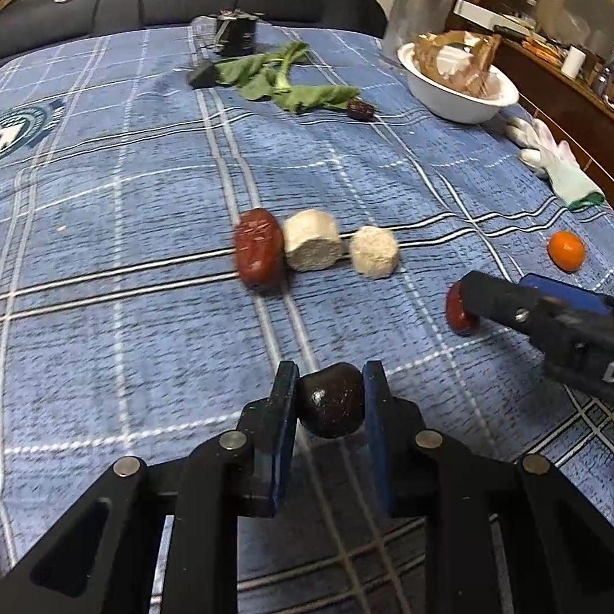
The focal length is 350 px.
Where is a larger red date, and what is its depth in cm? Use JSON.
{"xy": [259, 249], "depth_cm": 16.3}
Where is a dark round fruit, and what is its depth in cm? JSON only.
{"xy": [331, 404], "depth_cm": 10.9}
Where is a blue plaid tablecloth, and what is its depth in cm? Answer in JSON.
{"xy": [103, 214], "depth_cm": 18.2}
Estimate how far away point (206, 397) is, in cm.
13.5
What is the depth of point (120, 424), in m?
0.12
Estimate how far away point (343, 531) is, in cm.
11.0
